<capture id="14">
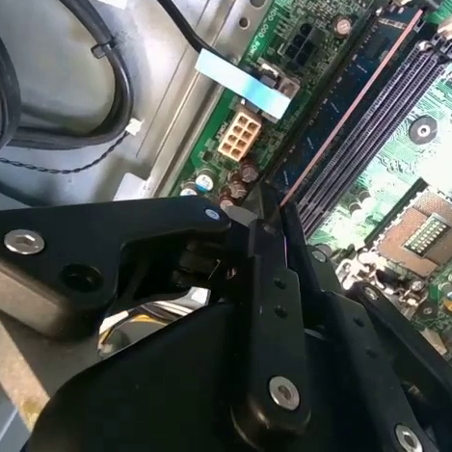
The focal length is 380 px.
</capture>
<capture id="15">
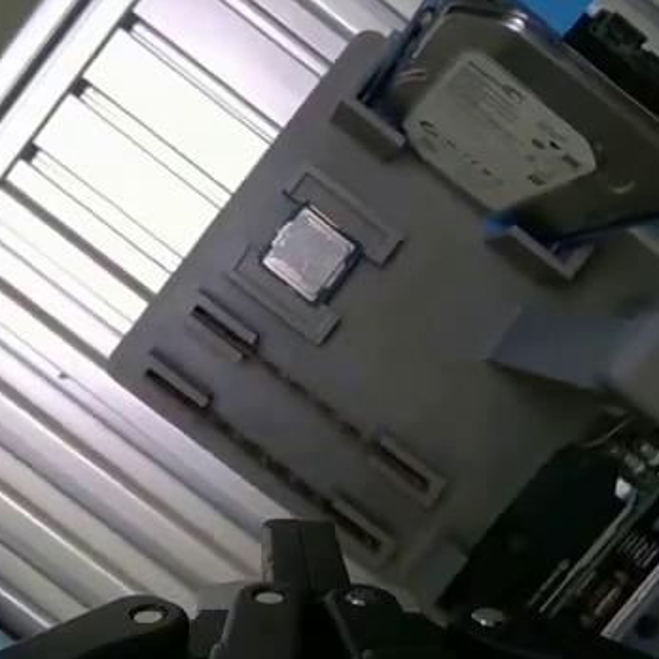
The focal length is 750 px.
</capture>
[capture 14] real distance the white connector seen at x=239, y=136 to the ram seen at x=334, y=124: 38 millimetres.
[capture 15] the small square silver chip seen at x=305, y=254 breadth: 35 millimetres.
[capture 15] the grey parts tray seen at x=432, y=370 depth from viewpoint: 359 millimetres.
